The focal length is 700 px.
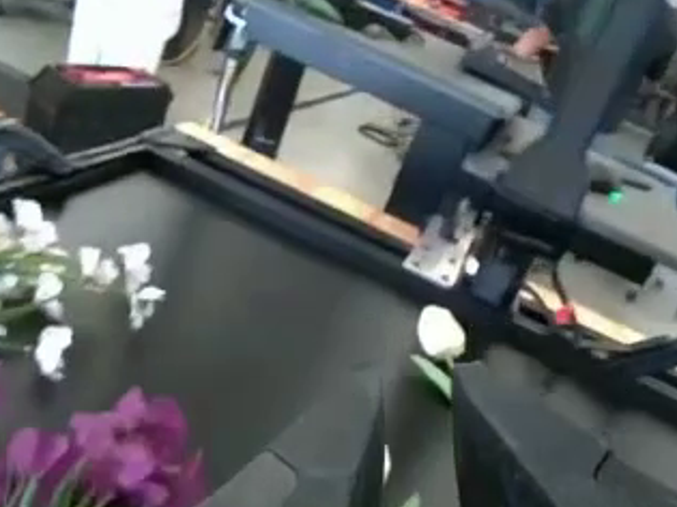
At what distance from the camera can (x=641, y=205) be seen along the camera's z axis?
1.13 m

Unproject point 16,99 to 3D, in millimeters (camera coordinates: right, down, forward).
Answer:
(-1352, -644, 2963)

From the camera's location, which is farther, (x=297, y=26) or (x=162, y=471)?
(x=297, y=26)

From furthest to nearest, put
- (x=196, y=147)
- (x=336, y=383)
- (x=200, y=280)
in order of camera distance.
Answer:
(x=196, y=147) > (x=200, y=280) > (x=336, y=383)

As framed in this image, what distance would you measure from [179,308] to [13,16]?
417.9 centimetres

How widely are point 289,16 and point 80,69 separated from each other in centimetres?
160.8

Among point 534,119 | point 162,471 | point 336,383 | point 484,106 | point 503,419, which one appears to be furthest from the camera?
point 534,119

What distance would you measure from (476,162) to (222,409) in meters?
0.66

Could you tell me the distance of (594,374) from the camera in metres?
0.63

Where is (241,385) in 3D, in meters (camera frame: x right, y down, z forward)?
(-0.061, 0.083, 0.439)

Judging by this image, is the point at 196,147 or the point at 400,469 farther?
the point at 196,147

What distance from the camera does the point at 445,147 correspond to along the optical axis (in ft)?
3.22

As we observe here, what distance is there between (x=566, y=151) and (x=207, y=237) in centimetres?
31.4

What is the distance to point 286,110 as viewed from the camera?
250.3 centimetres

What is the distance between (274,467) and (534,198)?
21.76 inches

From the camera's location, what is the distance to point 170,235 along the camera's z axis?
584 millimetres

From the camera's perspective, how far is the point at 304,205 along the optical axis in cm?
71.7

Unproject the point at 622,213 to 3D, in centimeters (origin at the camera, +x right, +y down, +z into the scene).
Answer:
(41.3, -5.8, 100.2)

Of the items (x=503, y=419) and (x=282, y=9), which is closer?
(x=503, y=419)

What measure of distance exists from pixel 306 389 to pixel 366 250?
0.774ft

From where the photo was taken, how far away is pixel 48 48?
3764 mm

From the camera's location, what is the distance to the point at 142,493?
296 millimetres

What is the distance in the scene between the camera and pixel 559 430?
0.08 m
